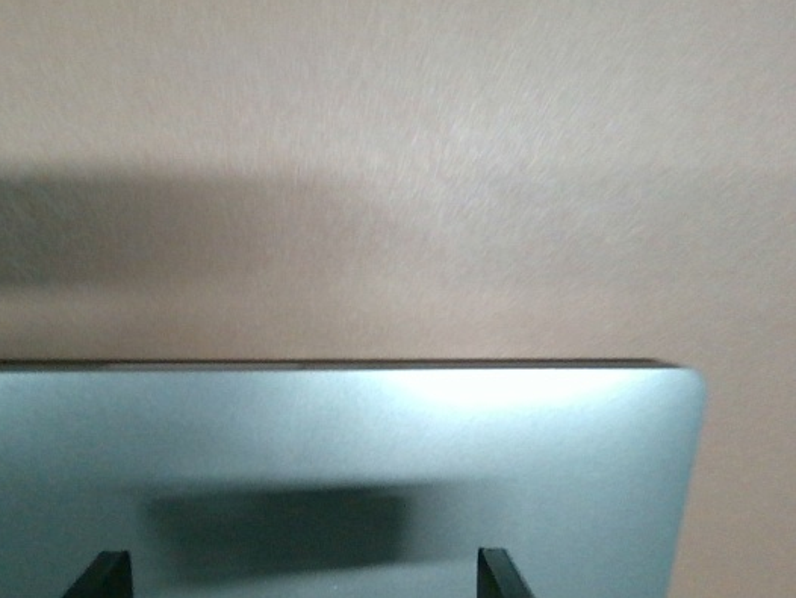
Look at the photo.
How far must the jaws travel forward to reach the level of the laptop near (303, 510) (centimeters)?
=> approximately 1.3 cm
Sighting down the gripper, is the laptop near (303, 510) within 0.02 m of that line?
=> yes
